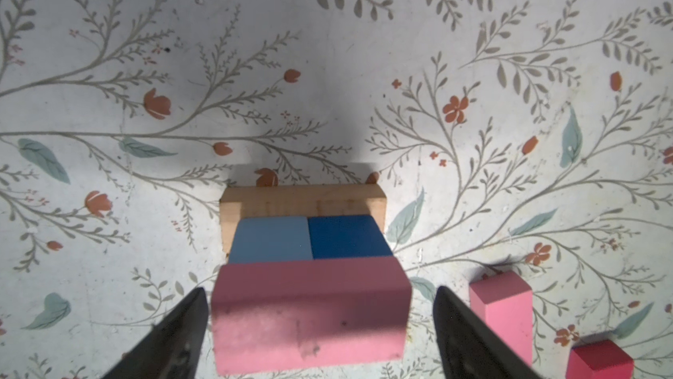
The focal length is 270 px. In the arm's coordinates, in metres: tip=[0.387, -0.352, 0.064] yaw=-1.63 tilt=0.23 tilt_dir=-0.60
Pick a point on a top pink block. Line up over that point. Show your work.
Top pink block: at (309, 308)
Going straight down, the gripper lands at: (317, 305)
Error right in the image ~ -0.005 m
Error up in the image ~ 0.010 m
Image right, in the arm's axes = (cos(yaw), sin(yaw)) = (cos(-1.63), sin(-1.63)) = (-0.059, -0.998)
Image up, in the arm's axes = (-sin(yaw), cos(yaw)) = (0.998, -0.059)
Move = error right * image right + error up * image up = -0.005 * (-0.059, -0.998) + 0.010 * (0.998, -0.059) = (0.010, 0.004) m
New position = tip + move = (0.387, -0.352) + (0.010, 0.004) = (0.397, -0.348) m
Distance to move = sqrt(0.010**2 + 0.004**2) = 0.011 m
Lined up already (within 0.02 m)? 0.011 < 0.02, so yes
